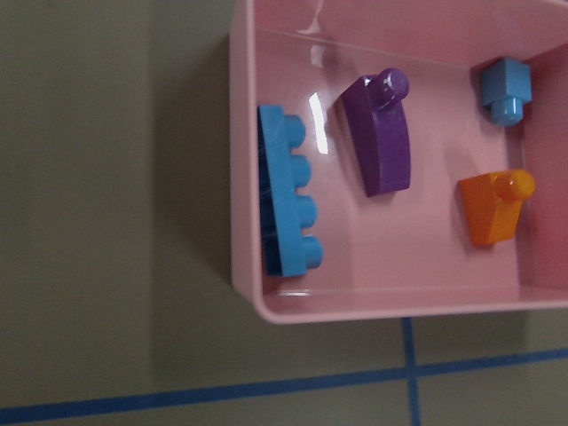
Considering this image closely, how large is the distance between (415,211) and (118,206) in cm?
24.8

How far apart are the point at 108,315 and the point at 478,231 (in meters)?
0.316

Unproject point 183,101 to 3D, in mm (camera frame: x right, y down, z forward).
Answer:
(-78, -88, 319)

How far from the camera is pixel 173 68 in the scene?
32.0 centimetres

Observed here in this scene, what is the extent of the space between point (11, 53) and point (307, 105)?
22.0 cm

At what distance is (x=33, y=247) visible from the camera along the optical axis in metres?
0.273

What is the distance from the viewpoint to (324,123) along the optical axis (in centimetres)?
35.3

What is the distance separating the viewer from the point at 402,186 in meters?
0.343

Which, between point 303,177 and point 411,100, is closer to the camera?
point 303,177

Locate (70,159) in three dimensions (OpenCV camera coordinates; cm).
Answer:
(-14.9, -3.9, 28.8)

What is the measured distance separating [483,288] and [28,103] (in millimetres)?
401

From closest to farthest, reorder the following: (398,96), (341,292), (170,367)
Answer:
(170,367)
(398,96)
(341,292)

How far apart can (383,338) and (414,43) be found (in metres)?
0.263

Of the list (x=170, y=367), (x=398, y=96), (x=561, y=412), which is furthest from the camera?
(x=561, y=412)

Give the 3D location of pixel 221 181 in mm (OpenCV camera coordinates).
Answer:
(-49, -26, 320)

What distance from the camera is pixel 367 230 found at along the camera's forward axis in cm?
35.2

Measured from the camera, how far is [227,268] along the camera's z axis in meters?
0.313

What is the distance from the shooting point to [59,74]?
294 millimetres

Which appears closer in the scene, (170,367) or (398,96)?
(170,367)

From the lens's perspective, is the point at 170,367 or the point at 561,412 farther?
the point at 561,412

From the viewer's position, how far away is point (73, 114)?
0.293m

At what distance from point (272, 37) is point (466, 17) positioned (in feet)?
0.528

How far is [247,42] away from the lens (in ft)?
0.760
